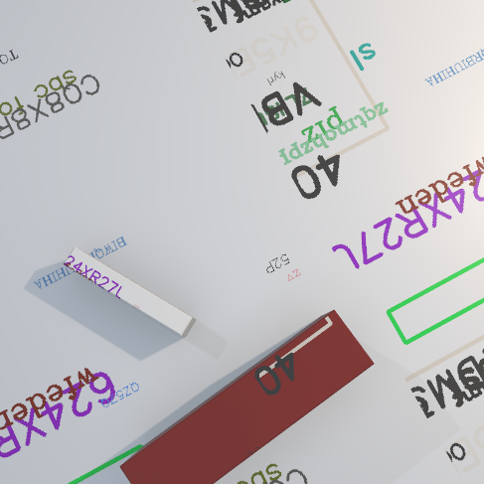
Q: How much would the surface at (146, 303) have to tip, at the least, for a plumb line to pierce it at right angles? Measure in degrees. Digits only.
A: 0
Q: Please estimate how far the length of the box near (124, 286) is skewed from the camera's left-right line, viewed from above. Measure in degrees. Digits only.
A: 31
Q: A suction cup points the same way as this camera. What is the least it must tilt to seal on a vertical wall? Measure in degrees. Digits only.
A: 79
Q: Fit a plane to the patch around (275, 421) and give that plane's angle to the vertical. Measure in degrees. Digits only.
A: 90
